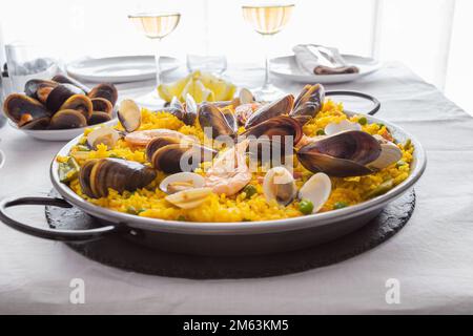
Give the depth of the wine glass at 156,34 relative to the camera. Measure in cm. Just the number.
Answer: 130.7
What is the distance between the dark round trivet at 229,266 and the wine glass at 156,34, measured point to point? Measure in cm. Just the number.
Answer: 59.1
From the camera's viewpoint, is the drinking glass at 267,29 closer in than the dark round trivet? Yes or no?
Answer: no
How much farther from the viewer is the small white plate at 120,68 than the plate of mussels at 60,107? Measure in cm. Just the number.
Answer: 36.5
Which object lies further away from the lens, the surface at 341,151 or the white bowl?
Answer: white bowl
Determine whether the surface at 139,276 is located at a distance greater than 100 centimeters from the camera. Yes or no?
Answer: no
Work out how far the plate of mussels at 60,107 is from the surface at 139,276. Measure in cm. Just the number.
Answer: 37.4
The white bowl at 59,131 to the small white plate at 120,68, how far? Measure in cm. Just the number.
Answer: 39.4
